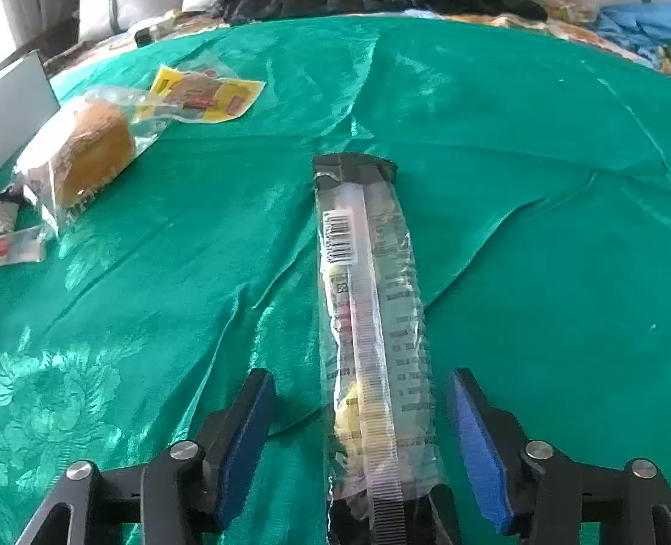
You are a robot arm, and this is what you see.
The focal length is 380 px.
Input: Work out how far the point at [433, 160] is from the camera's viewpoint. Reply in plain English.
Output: The distance from the camera to the point at [433, 160] is 19.6 cm.
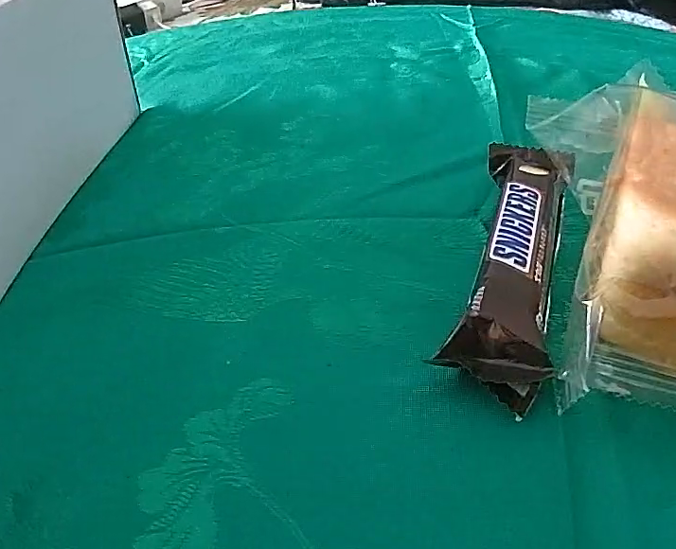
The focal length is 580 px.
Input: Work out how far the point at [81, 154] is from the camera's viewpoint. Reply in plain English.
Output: The distance from the camera to the point at [81, 154] is 25.6 cm.
